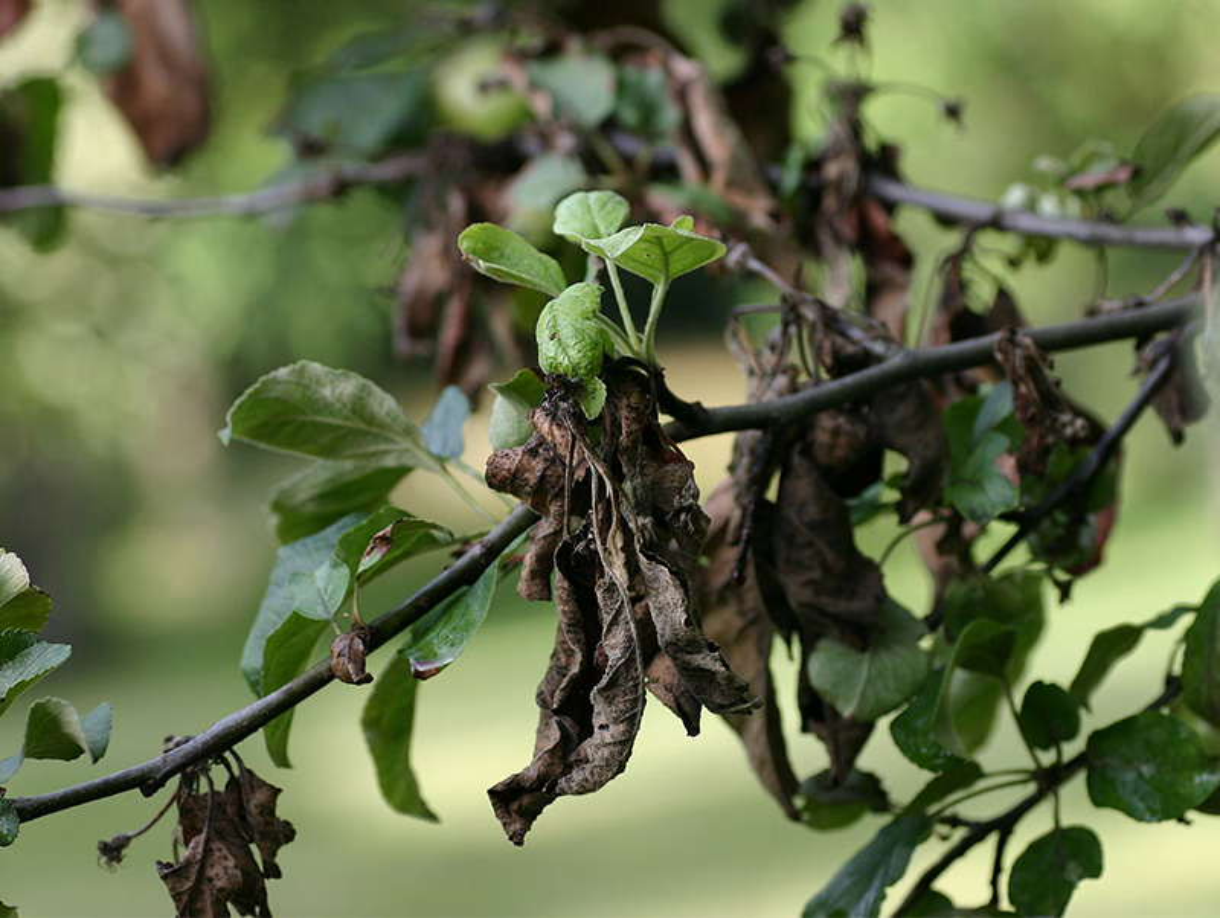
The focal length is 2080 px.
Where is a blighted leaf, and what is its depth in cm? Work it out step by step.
Pixel: (327, 418)
Edge pixels: (235, 401), (423, 436)
Span in pixels = √((423 − 235)² + (436 − 401)²) = 191 px
Physical span ≈ 5.6 cm
Distance from the camera = focal length × physical span / span in pixels = 2080 × 5.6 / 191 = 61.0 cm
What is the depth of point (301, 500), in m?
0.655
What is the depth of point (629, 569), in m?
0.530
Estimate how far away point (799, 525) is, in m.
0.660
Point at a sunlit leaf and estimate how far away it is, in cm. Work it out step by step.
Pixel: (394, 737)
Edge pixels: (391, 659), (403, 812)
Span in pixels = √((403 − 391)² + (812 − 659)²) = 153 px
Physical span ≈ 4.8 cm
Distance from the camera = focal length × physical span / span in pixels = 2080 × 4.8 / 153 = 65.3 cm
